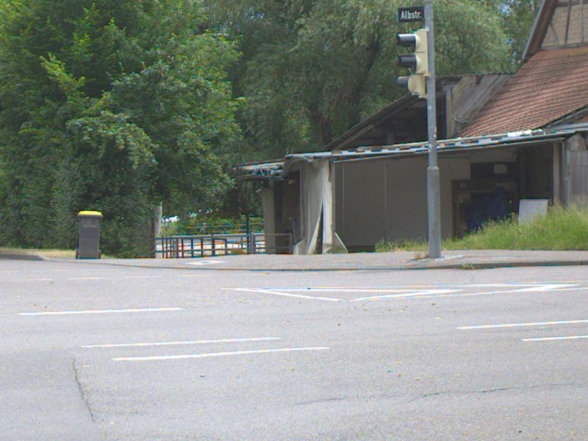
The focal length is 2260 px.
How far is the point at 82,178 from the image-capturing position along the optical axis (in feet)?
160

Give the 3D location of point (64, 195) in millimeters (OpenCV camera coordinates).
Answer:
(-5254, -560, 51437)

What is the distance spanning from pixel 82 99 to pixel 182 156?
254 cm

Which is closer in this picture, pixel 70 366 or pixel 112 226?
pixel 70 366

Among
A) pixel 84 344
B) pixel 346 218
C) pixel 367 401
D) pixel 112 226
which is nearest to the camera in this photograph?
pixel 367 401

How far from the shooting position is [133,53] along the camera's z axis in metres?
48.9

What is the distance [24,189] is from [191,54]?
1261 centimetres

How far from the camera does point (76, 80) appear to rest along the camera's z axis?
4727 cm

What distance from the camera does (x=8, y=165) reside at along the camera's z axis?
65.0 m

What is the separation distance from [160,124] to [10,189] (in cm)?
1545

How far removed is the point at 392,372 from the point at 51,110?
127 ft

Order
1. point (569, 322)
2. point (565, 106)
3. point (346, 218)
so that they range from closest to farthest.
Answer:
point (569, 322) < point (346, 218) < point (565, 106)

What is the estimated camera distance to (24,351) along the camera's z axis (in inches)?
642

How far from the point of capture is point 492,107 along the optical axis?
206 feet

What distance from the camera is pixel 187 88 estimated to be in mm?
47856

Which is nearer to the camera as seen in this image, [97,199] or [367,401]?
[367,401]

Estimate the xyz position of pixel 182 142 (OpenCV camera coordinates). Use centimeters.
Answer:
(-245, -170, 4938)

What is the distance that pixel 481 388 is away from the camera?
1384 centimetres

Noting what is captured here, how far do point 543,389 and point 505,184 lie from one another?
127 ft

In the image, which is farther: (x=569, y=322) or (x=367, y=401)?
(x=569, y=322)

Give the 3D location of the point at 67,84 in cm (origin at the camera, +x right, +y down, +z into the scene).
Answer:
(-492, -293, 4885)

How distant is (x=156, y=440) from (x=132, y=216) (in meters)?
36.4

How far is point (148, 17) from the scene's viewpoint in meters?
49.6
